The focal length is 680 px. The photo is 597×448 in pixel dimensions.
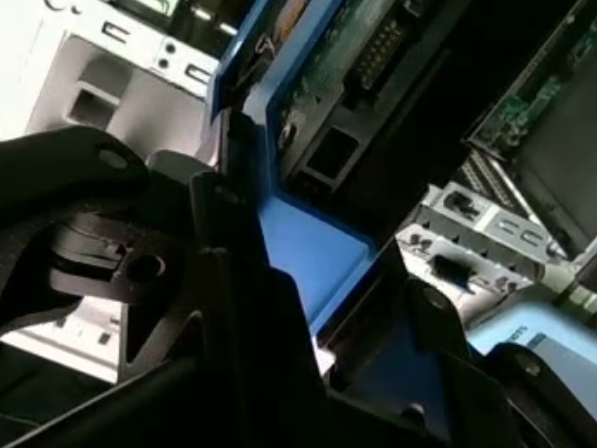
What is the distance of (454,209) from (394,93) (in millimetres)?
212

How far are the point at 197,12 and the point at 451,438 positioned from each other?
35.3cm

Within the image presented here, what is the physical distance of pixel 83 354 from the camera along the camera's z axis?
581mm

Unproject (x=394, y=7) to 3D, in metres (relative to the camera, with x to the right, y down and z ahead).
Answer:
(0.017, -0.038, 0.122)

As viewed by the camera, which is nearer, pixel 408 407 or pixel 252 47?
pixel 408 407

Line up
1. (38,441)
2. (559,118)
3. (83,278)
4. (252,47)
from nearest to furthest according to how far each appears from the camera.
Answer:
(38,441)
(83,278)
(252,47)
(559,118)

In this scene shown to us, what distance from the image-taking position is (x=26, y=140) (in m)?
0.100

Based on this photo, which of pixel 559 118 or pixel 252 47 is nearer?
pixel 252 47

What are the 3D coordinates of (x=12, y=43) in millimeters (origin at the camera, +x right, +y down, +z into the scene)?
(-191, -121, 444)

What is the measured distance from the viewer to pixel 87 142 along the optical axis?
0.107m

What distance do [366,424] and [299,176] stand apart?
0.195ft

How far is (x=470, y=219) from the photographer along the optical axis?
333 mm

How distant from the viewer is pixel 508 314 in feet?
1.805

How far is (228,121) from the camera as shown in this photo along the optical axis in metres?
0.154

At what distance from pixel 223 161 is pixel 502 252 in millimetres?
291

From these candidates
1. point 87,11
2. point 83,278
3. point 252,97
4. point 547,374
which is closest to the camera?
point 83,278

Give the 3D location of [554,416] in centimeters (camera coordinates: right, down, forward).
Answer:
(4.3, 3.2, 11.7)

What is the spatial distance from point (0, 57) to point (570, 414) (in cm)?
43.7

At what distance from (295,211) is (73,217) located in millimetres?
45

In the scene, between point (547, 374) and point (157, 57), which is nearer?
point (547, 374)

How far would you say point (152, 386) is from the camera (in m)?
0.080

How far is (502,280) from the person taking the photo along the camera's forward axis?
404 mm

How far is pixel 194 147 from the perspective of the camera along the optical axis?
48.3 cm
